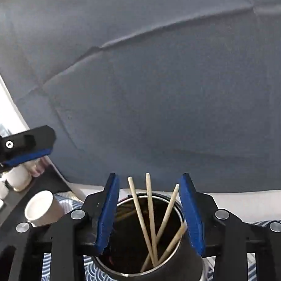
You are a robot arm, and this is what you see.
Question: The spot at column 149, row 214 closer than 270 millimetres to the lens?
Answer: yes

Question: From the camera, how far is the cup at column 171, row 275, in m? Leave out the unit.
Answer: 0.147

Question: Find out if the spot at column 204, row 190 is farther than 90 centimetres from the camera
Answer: no

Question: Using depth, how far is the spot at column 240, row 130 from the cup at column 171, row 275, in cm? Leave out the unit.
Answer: 20.5

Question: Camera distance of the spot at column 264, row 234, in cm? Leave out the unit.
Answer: 6.3

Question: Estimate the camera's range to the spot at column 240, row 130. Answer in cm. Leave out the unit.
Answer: 24.1

